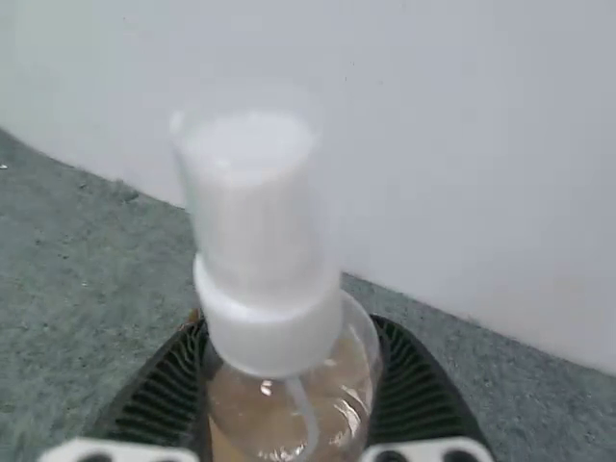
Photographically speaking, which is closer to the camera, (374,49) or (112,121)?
(374,49)

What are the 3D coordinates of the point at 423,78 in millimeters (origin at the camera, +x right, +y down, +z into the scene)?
(89, -128, 363)

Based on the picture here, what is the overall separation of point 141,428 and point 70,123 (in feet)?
1.969

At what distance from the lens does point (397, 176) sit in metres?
0.433

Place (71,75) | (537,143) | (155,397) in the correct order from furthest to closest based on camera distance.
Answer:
(71,75) → (537,143) → (155,397)

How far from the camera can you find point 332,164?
1.474ft

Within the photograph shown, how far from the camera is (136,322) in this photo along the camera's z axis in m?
0.391

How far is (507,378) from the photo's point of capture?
0.405 meters

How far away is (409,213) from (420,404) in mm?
372

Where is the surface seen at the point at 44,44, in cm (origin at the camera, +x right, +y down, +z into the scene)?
(-32.9, -22.7, 52.4)

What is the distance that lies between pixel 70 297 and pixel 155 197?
194 millimetres

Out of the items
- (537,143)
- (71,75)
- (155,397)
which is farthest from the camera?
(71,75)

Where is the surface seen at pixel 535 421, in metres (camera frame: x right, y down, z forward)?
(0.188, 0.162, 0.374)

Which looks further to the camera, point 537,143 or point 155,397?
point 537,143

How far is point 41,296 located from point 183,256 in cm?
13.5

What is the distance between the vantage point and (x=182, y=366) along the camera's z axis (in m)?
0.099

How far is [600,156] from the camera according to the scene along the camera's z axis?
0.336 metres

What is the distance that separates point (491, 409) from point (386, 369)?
327mm

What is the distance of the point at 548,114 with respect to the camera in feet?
1.109

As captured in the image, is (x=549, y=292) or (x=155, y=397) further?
(x=549, y=292)

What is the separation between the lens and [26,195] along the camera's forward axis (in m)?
0.527

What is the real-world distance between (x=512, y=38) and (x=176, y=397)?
338 millimetres

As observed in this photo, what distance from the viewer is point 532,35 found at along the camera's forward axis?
1.028 feet
